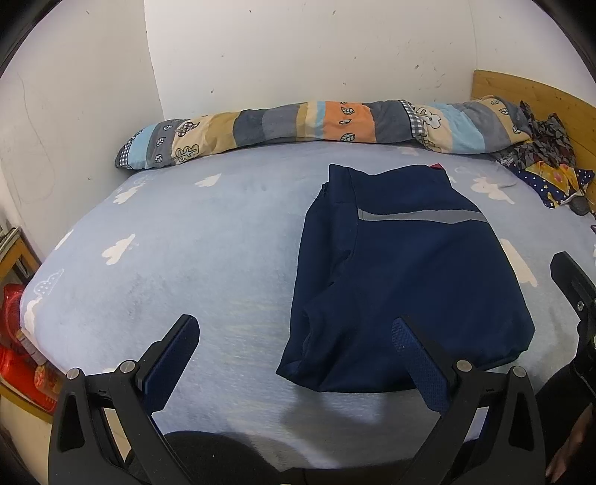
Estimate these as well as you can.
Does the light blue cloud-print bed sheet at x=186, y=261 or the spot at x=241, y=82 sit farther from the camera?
The spot at x=241, y=82 is further away.

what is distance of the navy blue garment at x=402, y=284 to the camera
Looks like 20.6cm.

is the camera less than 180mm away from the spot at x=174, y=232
no

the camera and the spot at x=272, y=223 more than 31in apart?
no

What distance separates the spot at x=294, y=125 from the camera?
That's 67.0cm.

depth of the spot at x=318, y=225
I'd say 28.0cm.

